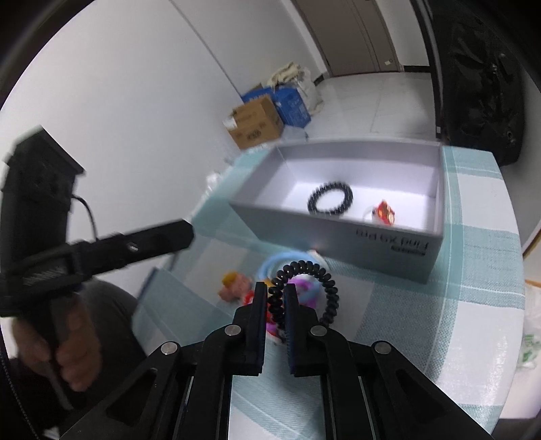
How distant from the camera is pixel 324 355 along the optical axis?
2.71 inches

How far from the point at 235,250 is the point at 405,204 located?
0.196 metres

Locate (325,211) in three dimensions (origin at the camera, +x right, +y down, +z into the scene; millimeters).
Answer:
(52, -25, 213)

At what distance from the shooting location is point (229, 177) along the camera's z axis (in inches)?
14.53

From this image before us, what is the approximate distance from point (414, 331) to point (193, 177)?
1.142 meters

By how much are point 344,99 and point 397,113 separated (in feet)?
1.820

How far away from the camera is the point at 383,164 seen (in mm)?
174

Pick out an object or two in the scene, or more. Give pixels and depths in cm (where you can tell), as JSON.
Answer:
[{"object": "purple ring", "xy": [306, 287]}, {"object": "black coil hair tie", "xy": [306, 270]}, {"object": "box", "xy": [338, 233], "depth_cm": 14.1}, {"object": "blue ring", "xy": [279, 260]}]

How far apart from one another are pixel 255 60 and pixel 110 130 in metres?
1.153

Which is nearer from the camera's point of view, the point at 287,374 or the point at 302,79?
the point at 287,374

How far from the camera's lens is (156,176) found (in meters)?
0.881

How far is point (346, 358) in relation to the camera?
62mm

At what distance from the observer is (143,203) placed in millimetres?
852

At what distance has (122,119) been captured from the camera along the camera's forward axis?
655mm

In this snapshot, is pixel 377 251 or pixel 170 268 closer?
pixel 377 251

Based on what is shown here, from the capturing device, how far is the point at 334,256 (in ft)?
0.577

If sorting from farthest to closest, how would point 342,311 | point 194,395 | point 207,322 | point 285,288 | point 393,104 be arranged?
1. point 393,104
2. point 207,322
3. point 342,311
4. point 285,288
5. point 194,395

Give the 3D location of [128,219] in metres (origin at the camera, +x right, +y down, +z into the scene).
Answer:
(-0.694, -0.073, 0.804)
